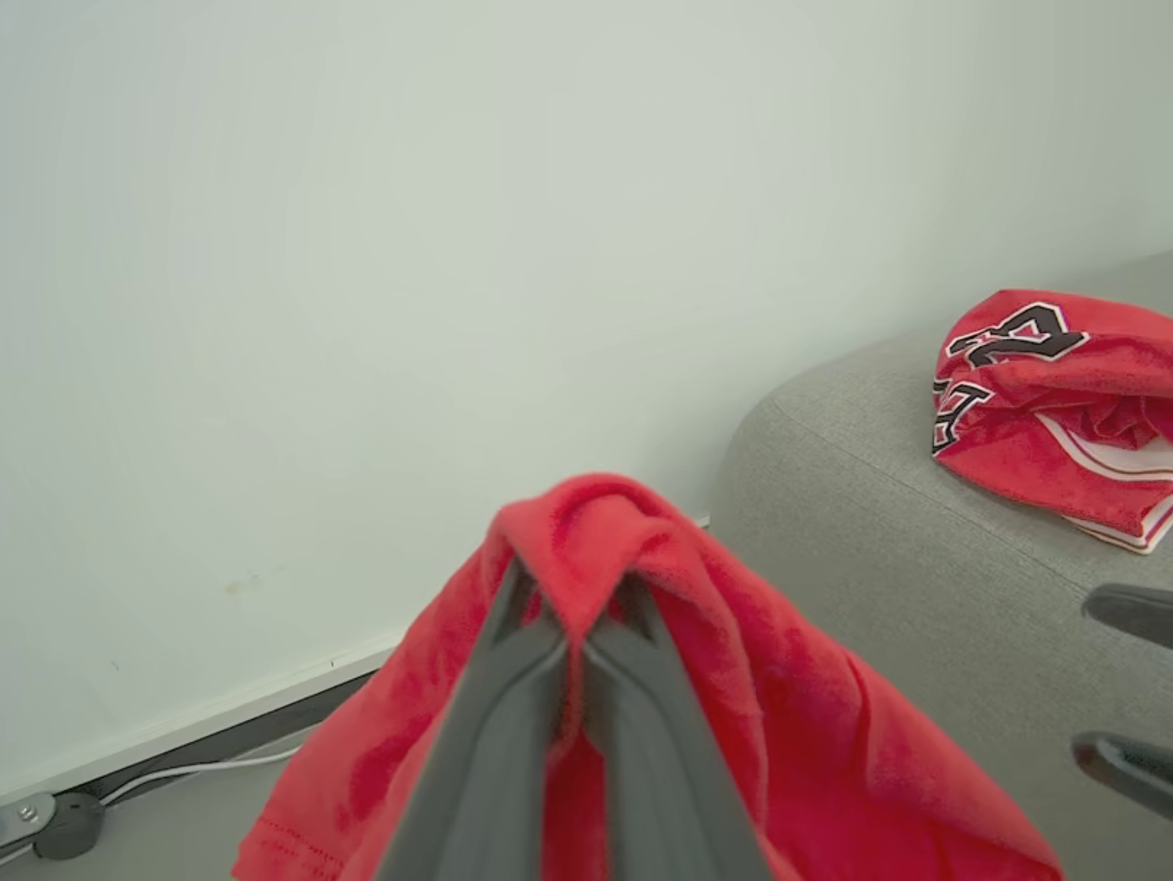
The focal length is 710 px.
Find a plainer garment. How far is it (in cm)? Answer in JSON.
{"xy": [1104, 407], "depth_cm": 43.5}
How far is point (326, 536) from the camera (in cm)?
60.8
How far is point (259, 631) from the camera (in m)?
0.625
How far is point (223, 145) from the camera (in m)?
0.431
